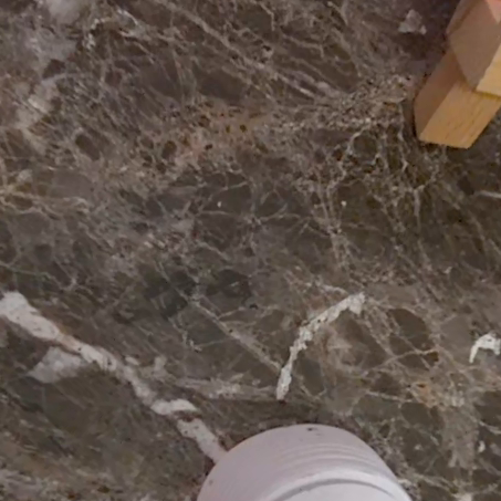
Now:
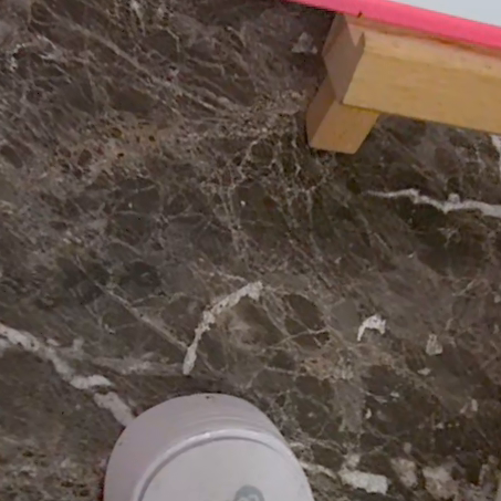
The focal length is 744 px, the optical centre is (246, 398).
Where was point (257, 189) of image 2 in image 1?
[359, 188]
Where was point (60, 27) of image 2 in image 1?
[142, 0]
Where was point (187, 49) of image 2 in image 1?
[283, 27]
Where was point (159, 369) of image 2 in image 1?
[250, 393]
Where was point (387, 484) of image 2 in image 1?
out of view
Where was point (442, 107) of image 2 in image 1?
out of view
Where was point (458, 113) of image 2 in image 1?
out of view
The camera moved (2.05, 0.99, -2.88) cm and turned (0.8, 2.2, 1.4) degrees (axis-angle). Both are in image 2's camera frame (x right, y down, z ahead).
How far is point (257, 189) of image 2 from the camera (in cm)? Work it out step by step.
Same point in image 1: (359, 188)
Lens distortion: small, but non-square pixels can throw off triangulation
Depth ≈ 25.4 cm
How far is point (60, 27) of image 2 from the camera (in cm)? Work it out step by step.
Same point in image 1: (142, 0)
Lens distortion: small, but non-square pixels can throw off triangulation
Depth ≈ 24.3 cm
